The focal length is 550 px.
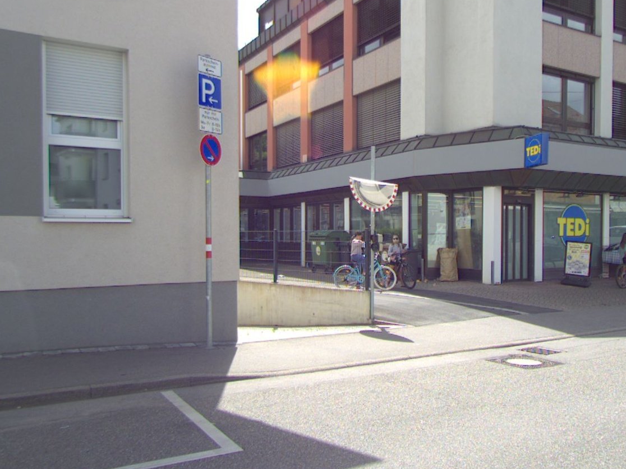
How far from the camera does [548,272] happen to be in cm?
1589

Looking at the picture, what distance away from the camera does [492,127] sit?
1441 centimetres

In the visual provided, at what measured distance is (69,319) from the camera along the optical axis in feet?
22.8

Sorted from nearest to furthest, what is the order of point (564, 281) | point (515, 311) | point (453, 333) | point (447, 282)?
point (453, 333) < point (515, 311) < point (447, 282) < point (564, 281)

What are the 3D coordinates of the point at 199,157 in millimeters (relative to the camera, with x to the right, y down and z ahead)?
(-1521, -989, 7439)

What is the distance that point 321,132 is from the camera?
21354 mm

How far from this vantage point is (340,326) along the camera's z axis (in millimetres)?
8948

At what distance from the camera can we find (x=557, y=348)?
7.74 meters

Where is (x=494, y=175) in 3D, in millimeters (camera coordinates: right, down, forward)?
(4752, -1495, 14406)

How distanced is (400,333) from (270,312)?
396cm

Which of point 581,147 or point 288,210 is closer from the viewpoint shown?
point 581,147

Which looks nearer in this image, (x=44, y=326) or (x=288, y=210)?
(x=44, y=326)

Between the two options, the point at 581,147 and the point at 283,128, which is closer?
the point at 581,147

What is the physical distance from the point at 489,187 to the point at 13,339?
465 inches

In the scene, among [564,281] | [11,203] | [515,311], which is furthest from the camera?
[564,281]

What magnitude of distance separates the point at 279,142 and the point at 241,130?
4.28m

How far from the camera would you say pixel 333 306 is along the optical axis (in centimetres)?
1066

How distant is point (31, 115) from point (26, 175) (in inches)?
27.7

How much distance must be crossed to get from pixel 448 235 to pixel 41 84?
1192 centimetres

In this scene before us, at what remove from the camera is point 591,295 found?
1305 centimetres

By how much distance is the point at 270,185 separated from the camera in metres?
24.1

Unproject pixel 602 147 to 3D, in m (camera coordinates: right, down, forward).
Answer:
(8.07, -2.32, 15.30)

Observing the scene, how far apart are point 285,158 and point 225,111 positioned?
16.2 metres
